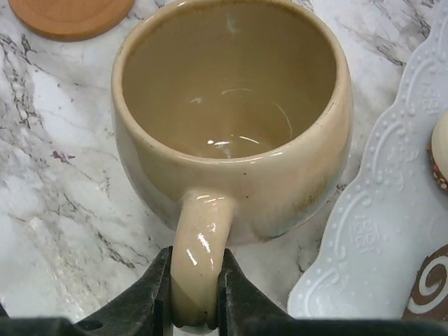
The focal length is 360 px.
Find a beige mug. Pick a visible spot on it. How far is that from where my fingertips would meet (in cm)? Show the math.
Where the fingertips would meet: pixel (201, 258), depth: about 14.9 cm
Beige mug: pixel (231, 82), depth: about 17.1 cm
Ahead = object depth - fingertip depth = 17.1 - 14.9 = 2.2 cm
Right of the fingertips: about 1.4 cm
Down from the fingertips: about -8.2 cm
Distance = sqrt(ahead^2 + right^2 + down^2) = sqrt(2.2^2 + 1.4^2 + (-8.2)^2) = 8.6 cm
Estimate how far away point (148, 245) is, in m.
0.210
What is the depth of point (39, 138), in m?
0.224
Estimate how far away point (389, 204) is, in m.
0.213
